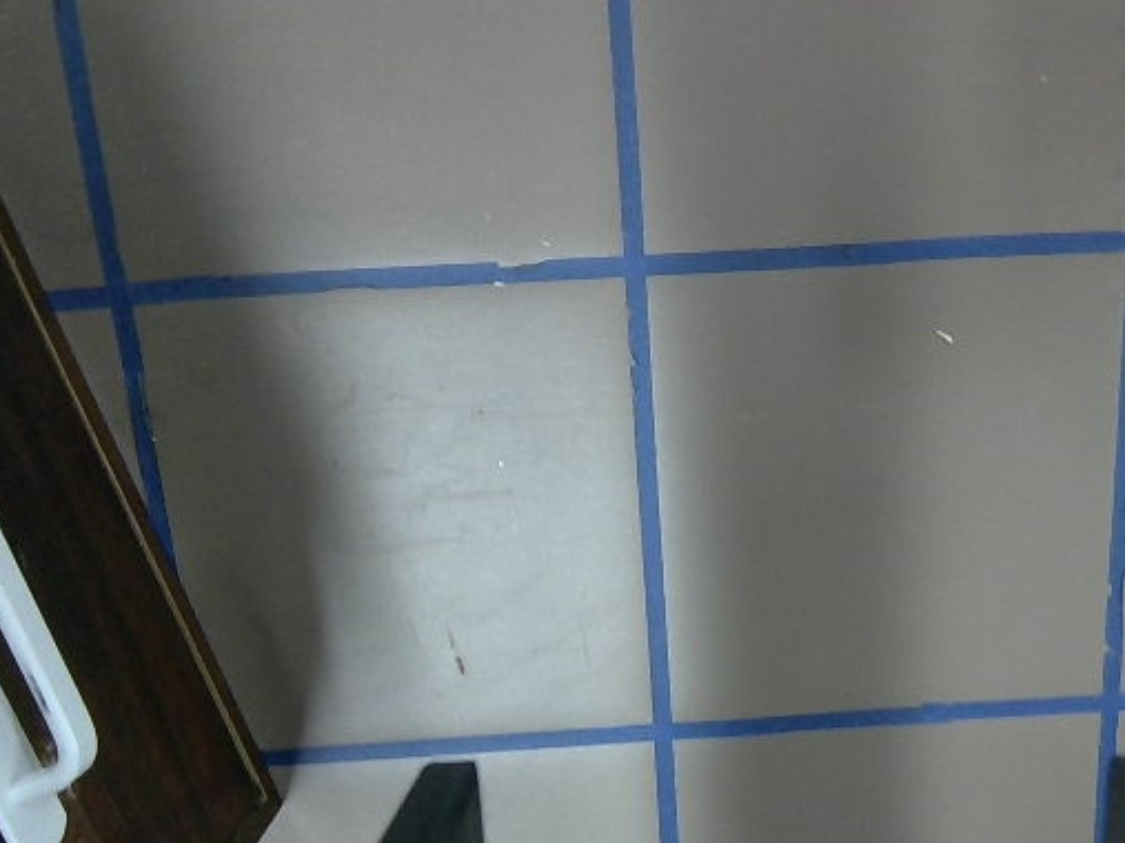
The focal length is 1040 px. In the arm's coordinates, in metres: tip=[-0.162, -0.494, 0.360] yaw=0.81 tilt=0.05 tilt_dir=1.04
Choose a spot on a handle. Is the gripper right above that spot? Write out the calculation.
Handle: at (25, 808)
Spot straight below the gripper: (721, 469)
Offset right in the image ≈ -0.246 m
Offset up in the image ≈ -0.089 m
Image right, in the arm's axes = (cos(yaw), sin(yaw)) = (cos(0.81), sin(0.81)) = (0.689, 0.724)
Image up, in the arm's axes = (-sin(yaw), cos(yaw)) = (-0.724, 0.689)
Move = offset right · image right + offset up · image up = -0.246 · (0.689, 0.724) + (-0.089) · (-0.724, 0.689) = (-0.105, -0.239) m
Target = tip + move = (-0.162, -0.494) + (-0.105, -0.239) = (-0.267, -0.733) m
Length of the move = √((-0.105)² + (-0.239)²) = 0.261 m
Lined up (within 0.02 m)? 0.261 ≥ 0.02, so no
